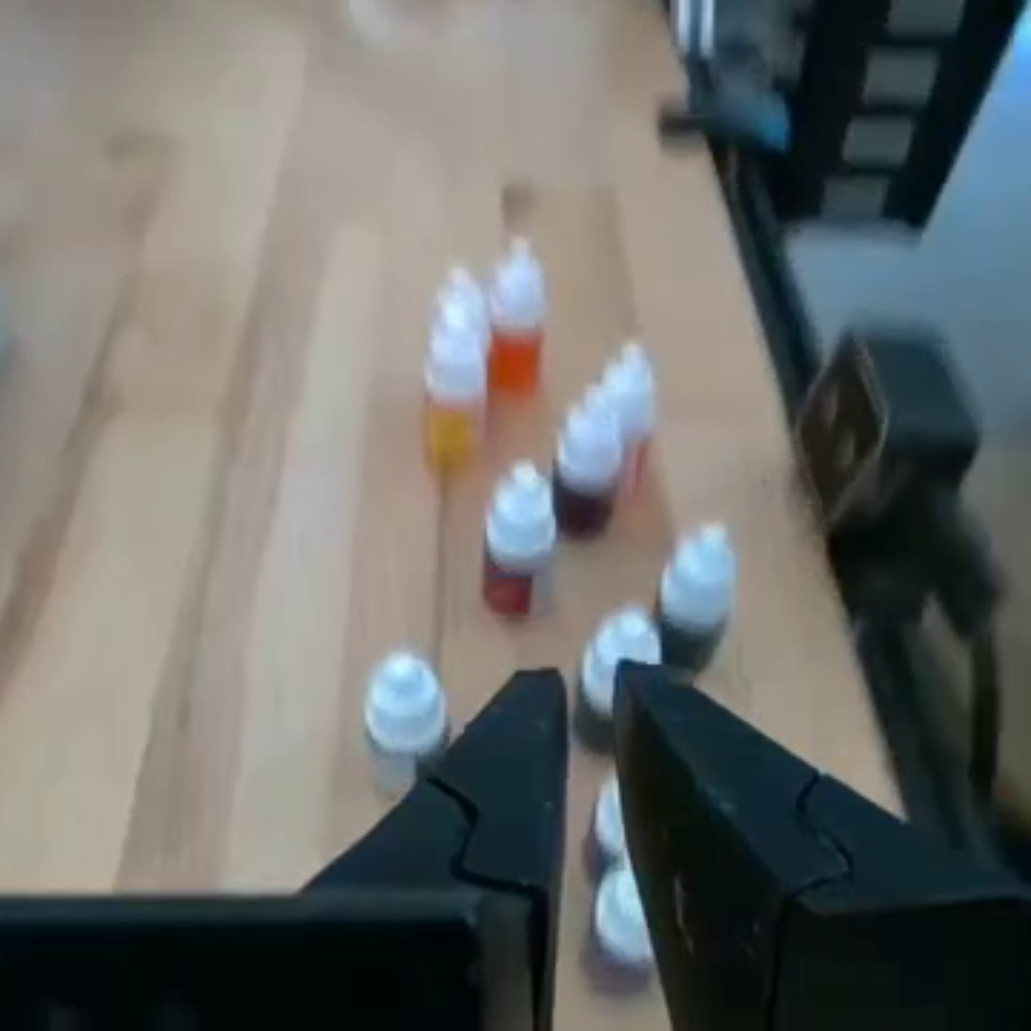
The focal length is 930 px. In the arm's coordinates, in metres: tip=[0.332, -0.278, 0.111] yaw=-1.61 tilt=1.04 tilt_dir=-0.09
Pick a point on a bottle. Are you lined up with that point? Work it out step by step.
Bottle: at (522, 519)
Where the gripper would land if lowered straight down: (499, 960)
Error right in the image ≈ 0.002 m
Error up in the image ≈ 0.093 m
Image right, in the arm's axes = (cos(yaw), sin(yaw)) = (cos(-1.61), sin(-1.61)) = (-0.039, -0.999)
Image up, in the arm's axes = (-sin(yaw), cos(yaw)) = (0.999, -0.039)
Move = error right · image right + error up · image up = 0.002 · (-0.039, -0.999) + 0.093 · (0.999, -0.039) = (0.093, -0.006) m
Target = tip + move = (0.332, -0.278) + (0.093, -0.006) = (0.425, -0.284) m
Length of the move = √(0.093² + (-0.006)²) = 0.093 m
Lined up (within 0.02 m)? 0.093 ≥ 0.02, so no
